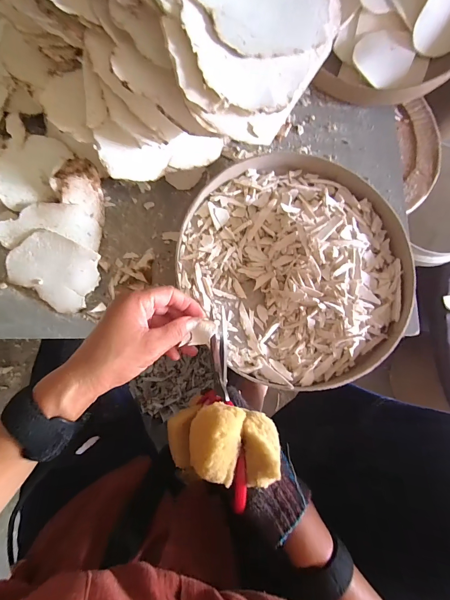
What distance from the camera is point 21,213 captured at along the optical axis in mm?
377

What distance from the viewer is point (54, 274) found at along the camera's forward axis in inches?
14.48

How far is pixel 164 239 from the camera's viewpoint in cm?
41.0

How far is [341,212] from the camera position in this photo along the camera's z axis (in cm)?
40.5

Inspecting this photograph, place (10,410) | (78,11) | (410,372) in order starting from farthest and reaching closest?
(410,372) > (78,11) > (10,410)

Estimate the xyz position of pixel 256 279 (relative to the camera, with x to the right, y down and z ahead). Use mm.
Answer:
(41, -27, 396)

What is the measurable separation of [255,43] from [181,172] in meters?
0.183

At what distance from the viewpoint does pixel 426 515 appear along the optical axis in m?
0.325

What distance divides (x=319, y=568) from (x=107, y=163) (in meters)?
0.432

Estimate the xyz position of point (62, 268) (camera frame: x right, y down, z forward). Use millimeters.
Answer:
(-198, -38, 369)

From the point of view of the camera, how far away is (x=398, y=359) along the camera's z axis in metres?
0.886

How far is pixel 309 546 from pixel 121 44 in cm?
48.0

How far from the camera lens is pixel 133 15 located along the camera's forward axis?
27.9cm

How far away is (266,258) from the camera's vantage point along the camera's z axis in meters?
0.397

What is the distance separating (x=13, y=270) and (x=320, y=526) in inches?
16.96

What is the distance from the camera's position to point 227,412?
24.9cm

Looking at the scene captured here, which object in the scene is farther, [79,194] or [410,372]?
[410,372]

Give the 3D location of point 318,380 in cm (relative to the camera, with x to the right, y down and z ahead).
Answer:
(11.8, 10.1, 38.2)

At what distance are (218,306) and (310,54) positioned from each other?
0.278 meters

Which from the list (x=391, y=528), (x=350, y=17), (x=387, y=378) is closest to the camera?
(x=391, y=528)

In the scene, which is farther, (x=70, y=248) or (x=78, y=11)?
(x=70, y=248)

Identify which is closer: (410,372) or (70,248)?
(70,248)

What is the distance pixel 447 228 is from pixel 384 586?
0.779 meters
